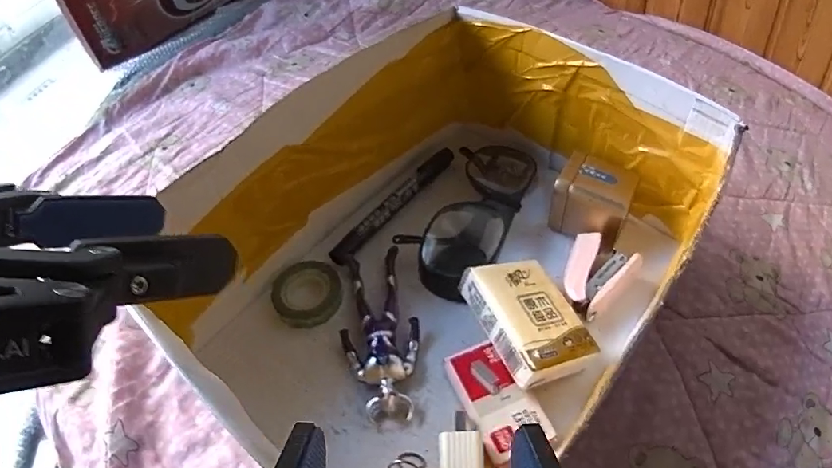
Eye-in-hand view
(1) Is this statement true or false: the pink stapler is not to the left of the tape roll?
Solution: true
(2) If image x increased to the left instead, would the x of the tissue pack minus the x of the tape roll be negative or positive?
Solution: negative
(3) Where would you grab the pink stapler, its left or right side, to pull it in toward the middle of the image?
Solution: left
